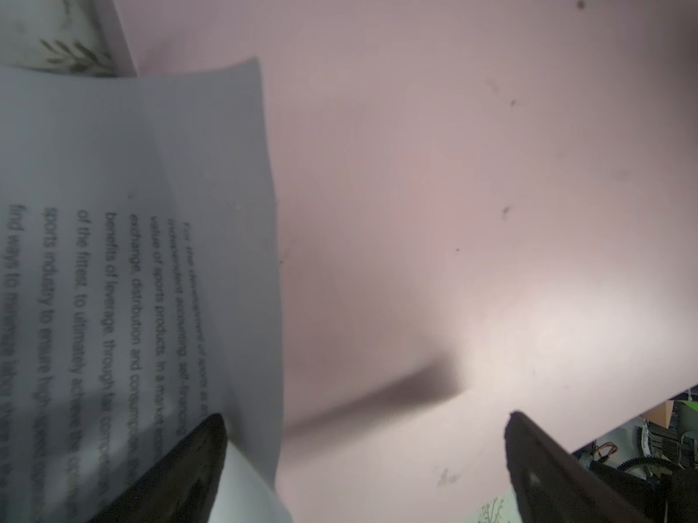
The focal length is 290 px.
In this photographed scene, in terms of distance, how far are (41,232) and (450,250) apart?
0.386 ft

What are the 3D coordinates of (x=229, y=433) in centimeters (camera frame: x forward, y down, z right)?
(10.8, 5.8, -4.3)

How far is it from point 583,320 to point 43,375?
0.593 feet

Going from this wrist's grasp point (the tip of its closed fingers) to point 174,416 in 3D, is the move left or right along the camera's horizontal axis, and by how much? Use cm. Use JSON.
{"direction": "left", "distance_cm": 6.0}

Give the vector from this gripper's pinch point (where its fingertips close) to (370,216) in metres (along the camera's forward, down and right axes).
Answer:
(-0.006, -0.063, 0.002)

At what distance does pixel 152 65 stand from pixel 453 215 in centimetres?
10.6

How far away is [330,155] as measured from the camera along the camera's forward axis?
8.3 centimetres

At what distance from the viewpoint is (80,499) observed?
0.084m

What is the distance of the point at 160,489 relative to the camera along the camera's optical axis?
0.223ft

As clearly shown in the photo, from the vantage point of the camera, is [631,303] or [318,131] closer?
[318,131]

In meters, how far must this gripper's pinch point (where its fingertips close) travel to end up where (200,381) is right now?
0.056

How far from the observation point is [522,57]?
0.099 metres

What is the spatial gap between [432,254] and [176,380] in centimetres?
9.2

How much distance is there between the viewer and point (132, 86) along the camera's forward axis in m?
0.094

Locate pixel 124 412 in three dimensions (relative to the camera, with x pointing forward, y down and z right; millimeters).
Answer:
(90, 42, -66)

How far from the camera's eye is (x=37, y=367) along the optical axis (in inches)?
3.16

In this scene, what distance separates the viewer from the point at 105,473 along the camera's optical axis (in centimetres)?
8.7

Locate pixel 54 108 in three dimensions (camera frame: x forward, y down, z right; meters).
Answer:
(0.085, -0.039, -0.081)

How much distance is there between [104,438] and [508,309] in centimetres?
13.5

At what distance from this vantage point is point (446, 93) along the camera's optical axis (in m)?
0.092

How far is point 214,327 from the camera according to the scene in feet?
0.343

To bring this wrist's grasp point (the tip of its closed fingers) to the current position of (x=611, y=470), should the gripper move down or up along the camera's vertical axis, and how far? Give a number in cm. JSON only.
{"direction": "down", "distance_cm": 15.7}

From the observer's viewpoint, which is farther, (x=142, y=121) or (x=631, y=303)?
(x=631, y=303)

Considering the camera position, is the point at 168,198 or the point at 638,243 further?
the point at 638,243

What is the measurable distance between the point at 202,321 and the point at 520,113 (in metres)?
0.130
